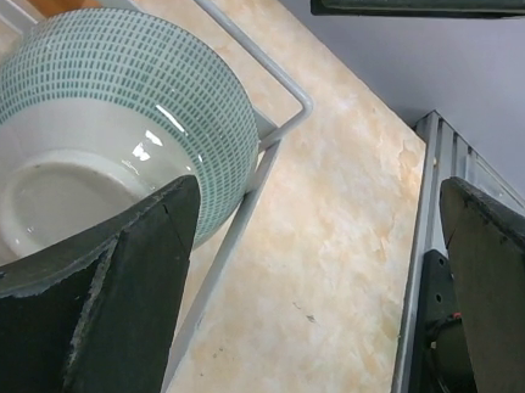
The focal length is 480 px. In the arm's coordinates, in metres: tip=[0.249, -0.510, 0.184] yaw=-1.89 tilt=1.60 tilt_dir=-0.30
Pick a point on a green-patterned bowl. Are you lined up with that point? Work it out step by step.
Green-patterned bowl: at (111, 104)
Spot straight below the gripper: (225, 260)
Offset right in the picture ~ -0.062 m
Offset up in the picture ~ 0.029 m
Picture right, in the arm's axes = (cos(yaw), sin(yaw)) = (cos(-1.89), sin(-1.89)) = (-0.314, -0.949)
Picture up, in the arm's axes = (-sin(yaw), cos(yaw)) = (0.949, -0.314)
Move = offset right * picture right + offset up * picture up = -0.062 * (-0.314, -0.949) + 0.029 * (0.949, -0.314) = (0.047, 0.050) m
Target = tip + move = (0.249, -0.510) + (0.047, 0.050) = (0.296, -0.460) m
Distance to move = sqrt(0.047**2 + 0.050**2) = 0.069 m
Lined up (within 0.02 m)? 0.069 >= 0.02, so no
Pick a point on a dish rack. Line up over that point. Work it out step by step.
Dish rack: at (16, 17)
Spot straight below the gripper: (225, 260)
Offset right in the picture ~ -0.113 m
Offset up in the picture ~ 0.112 m
Picture right, in the arm's axes = (cos(yaw), sin(yaw)) = (cos(-1.89), sin(-1.89)) = (-0.314, -0.949)
Picture up, in the arm's axes = (-sin(yaw), cos(yaw)) = (0.949, -0.314)
Move = offset right * picture right + offset up * picture up = -0.113 * (-0.314, -0.949) + 0.112 * (0.949, -0.314) = (0.142, 0.072) m
Target = tip + move = (0.249, -0.510) + (0.142, 0.072) = (0.391, -0.438) m
Distance to move = sqrt(0.142**2 + 0.072**2) = 0.159 m
Already lined up (within 0.02 m)? 0.159 >= 0.02, so no
